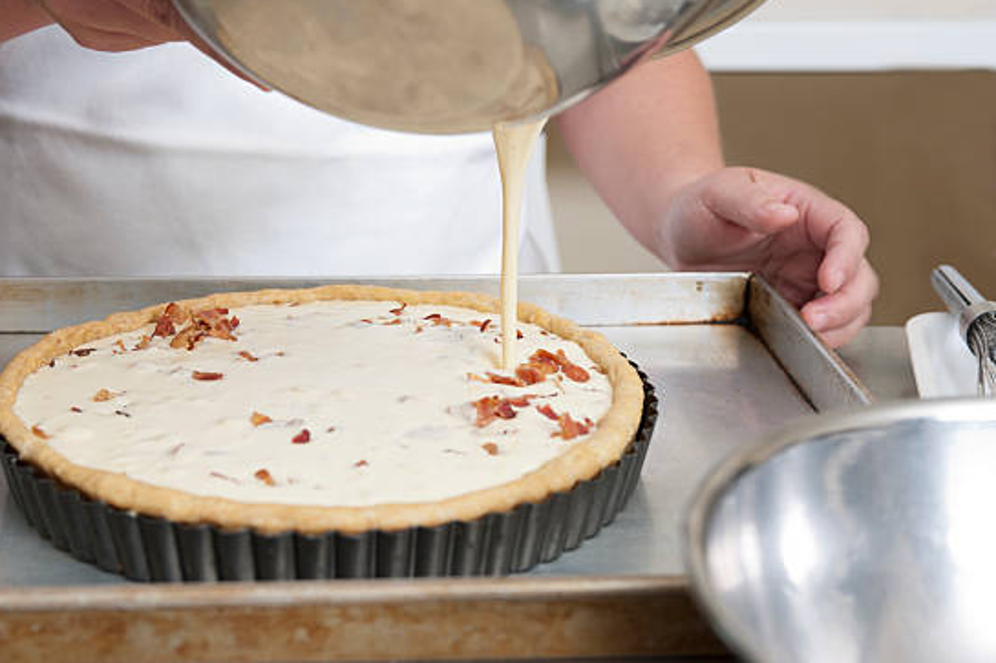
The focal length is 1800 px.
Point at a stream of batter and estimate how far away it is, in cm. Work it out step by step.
Pixel: (512, 209)
Opposite edges: (507, 368), (516, 125)
Apparent size = sqrt((516 - 507)^2 + (368 - 125)^2) = 243 px
True size ≈ 9.4 cm
Depth = focal length * true size / apparent size = 1800 * 9.4 / 243 = 69.6 cm
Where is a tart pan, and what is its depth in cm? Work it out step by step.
Pixel: (326, 548)
Opposite edges: (46, 537), (622, 505)
Apparent size = sqrt((622 - 46)^2 + (537 - 505)^2) = 577 px
True size ≈ 21.0 cm
Depth = focal length * true size / apparent size = 1800 * 21.0 / 577 = 65.5 cm
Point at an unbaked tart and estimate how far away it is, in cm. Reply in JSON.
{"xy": [315, 430], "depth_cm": 70.2}
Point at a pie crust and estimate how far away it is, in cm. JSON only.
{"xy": [318, 515], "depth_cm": 63.3}
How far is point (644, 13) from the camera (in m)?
0.55
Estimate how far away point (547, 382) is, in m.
0.76
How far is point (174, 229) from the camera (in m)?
0.95
